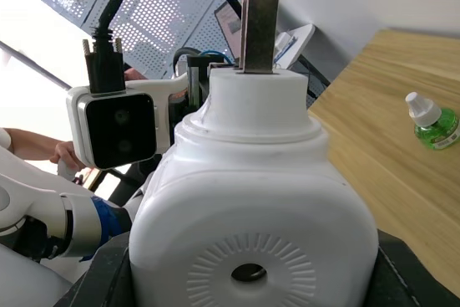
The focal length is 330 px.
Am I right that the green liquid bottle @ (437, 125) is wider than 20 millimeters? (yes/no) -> Yes
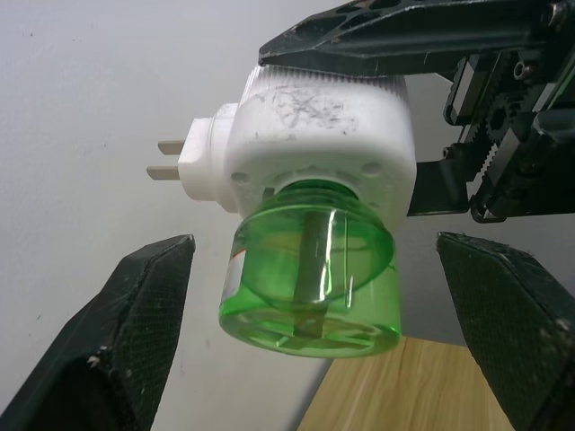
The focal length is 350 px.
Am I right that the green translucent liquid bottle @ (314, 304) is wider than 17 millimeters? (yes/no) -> Yes
